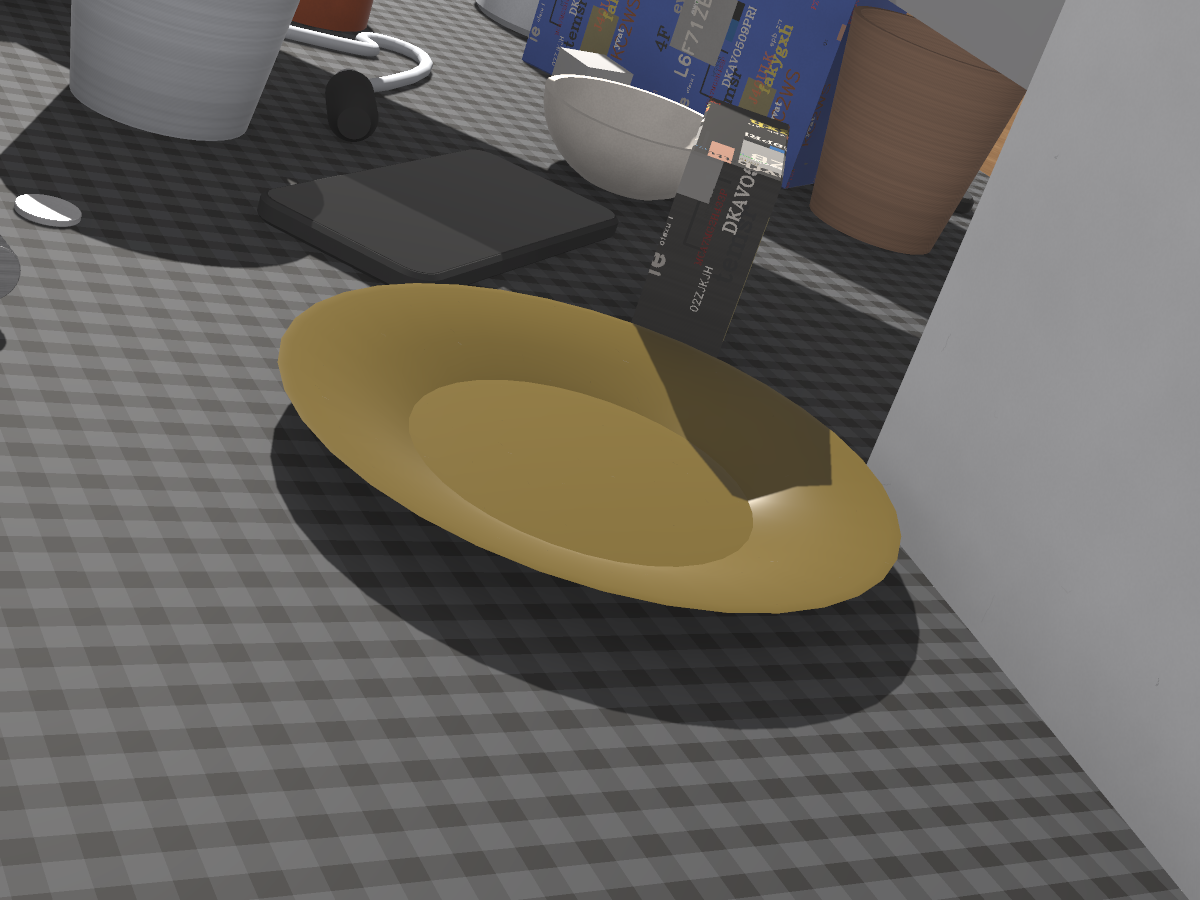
Can you tell how far point (702,518) is from the camera in meters?
Answer: 0.449 m, roughly.
distance camera the cup at (906,131)
I need it in meters.
Answer: The camera is 0.724 m from the cup at (906,131).
The bowl at (617,149) and the box at (714,226): which one is nearer to the camera?
Answer: That would be the box.
Point (859,42): less than 1 m from camera? Yes or no?
Answer: Yes
distance from camera to point (647,332) in meters?
Answer: Roughly 0.523 m.
What's the as-the-crow-flies distance from the bowl at (617,149) to point (647,332) in meters?
Answer: 0.168 m
